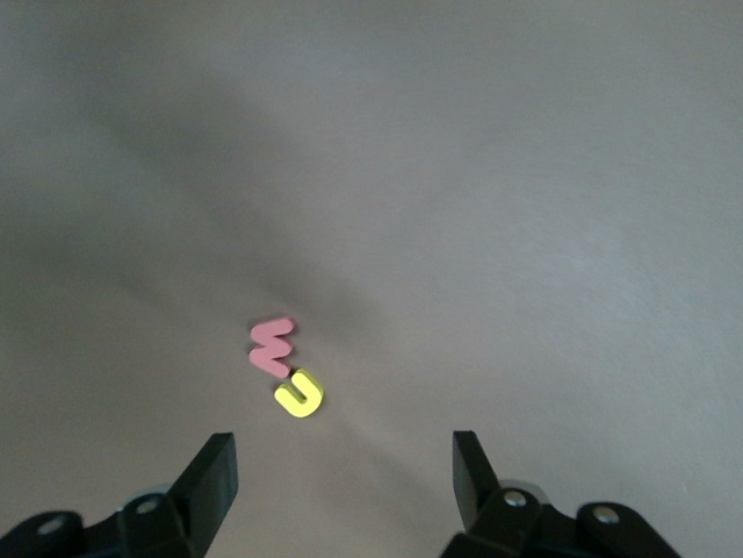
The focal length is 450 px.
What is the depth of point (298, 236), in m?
0.259
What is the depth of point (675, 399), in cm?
26.2
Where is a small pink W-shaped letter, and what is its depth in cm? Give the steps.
Pixel: (272, 348)
Opposite edges: (268, 372), (273, 320)
Size in the image = sqrt((273 - 268)**2 + (372 - 320)**2) = 52 px
Actual size ~ 3.2 cm
Distance from the camera = focal length * actual size / size in the image = 450 * 3.2 / 52 = 27.7 cm
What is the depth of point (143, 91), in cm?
25.0
